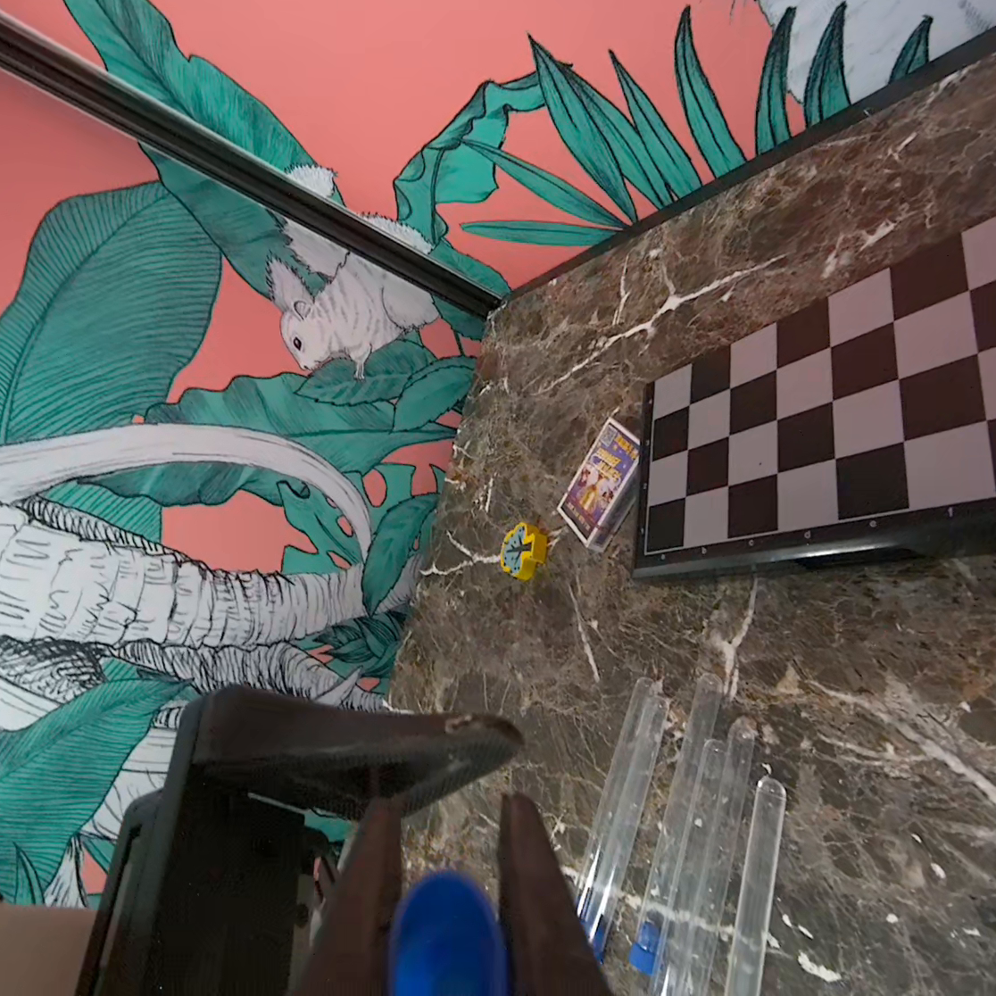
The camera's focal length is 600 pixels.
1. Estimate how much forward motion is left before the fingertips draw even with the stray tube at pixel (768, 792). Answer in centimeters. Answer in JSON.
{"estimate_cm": 15}
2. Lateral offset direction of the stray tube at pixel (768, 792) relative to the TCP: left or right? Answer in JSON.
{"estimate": "right"}
